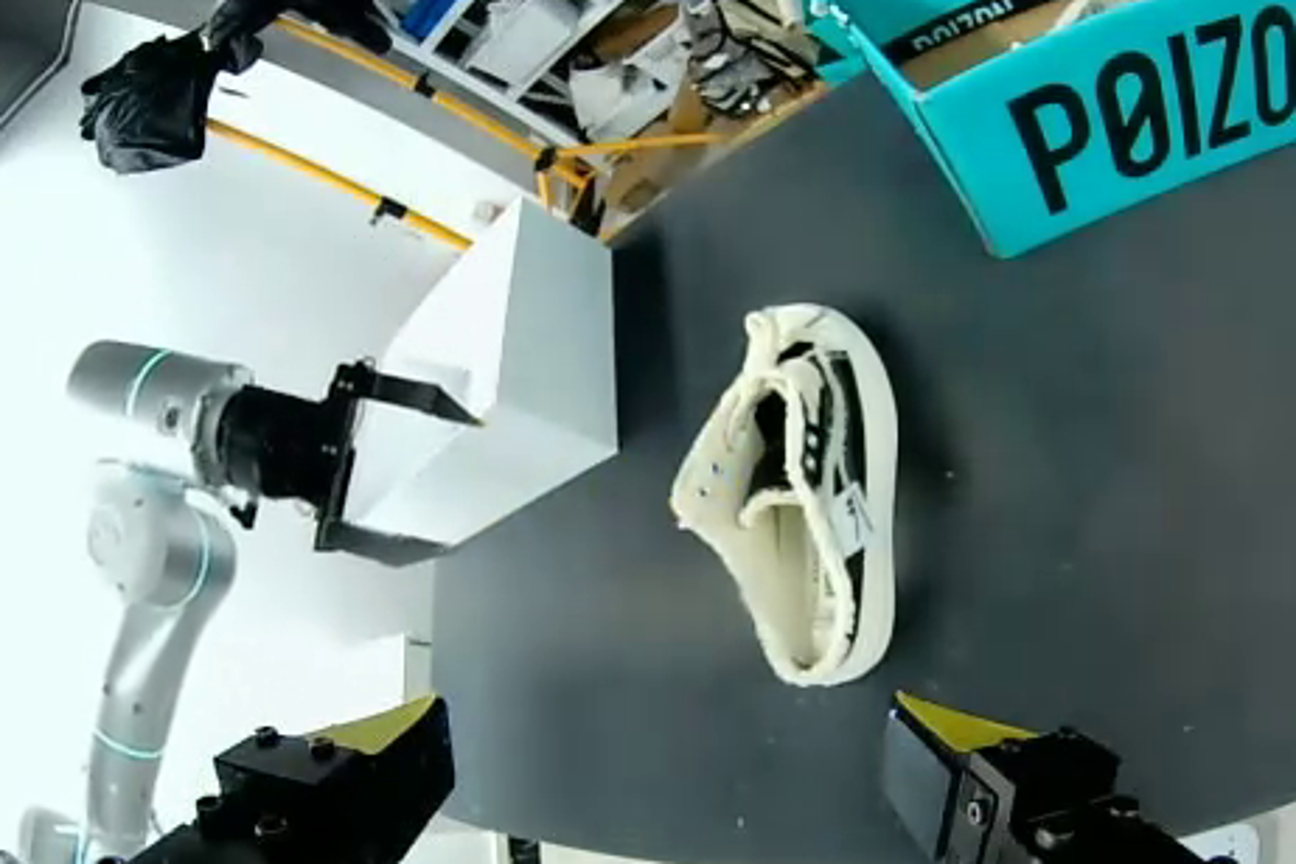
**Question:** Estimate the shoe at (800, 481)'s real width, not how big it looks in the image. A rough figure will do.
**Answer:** About 0.14 meters

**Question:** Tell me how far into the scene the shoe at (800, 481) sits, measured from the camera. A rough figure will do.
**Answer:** About 0.31 meters

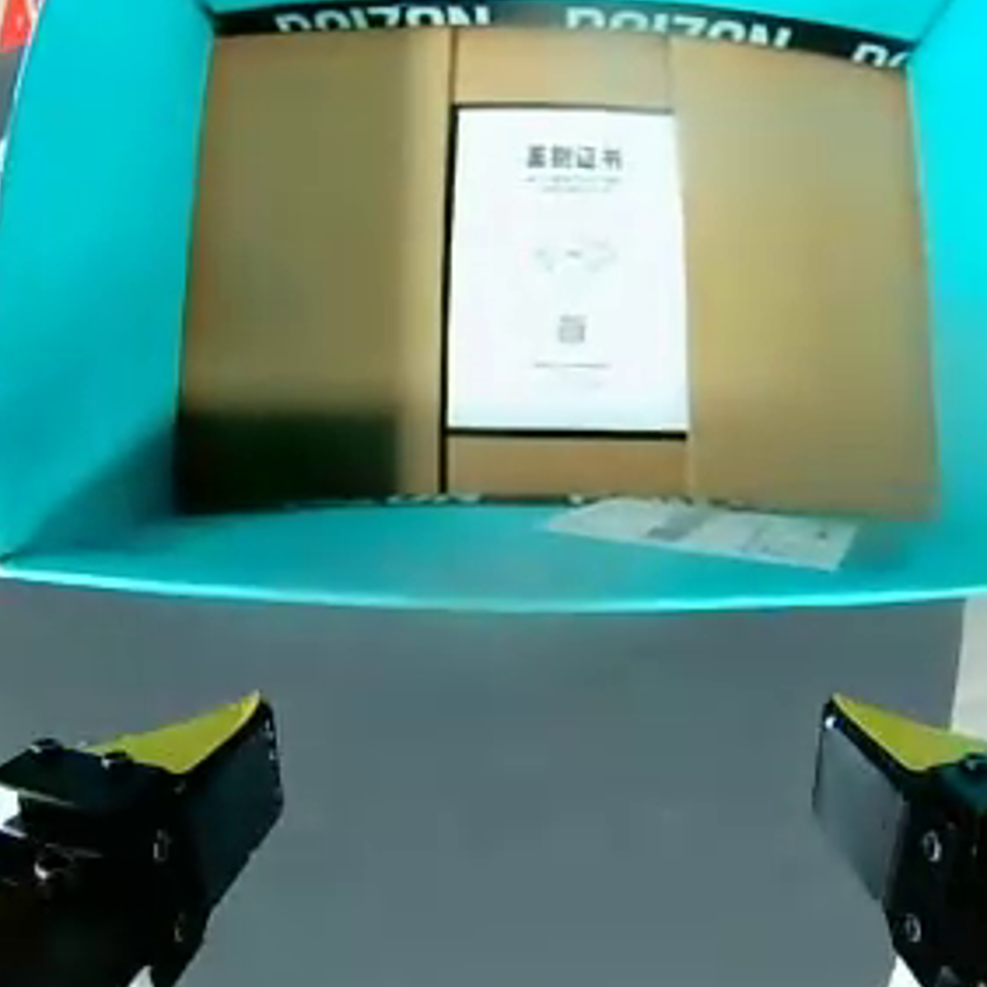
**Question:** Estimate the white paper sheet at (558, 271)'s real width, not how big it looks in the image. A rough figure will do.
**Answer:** About 0.11 meters

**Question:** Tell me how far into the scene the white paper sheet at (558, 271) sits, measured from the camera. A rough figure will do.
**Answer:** About 0.35 meters

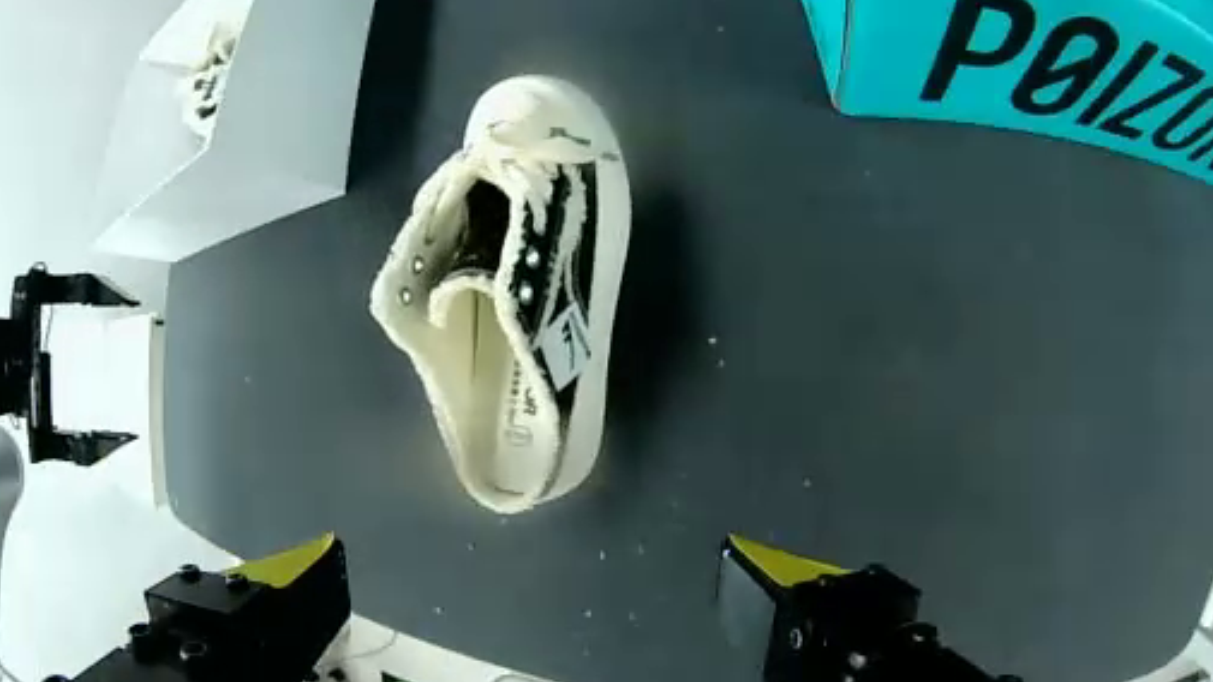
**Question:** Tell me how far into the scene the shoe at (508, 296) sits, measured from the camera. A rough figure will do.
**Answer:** About 0.21 meters

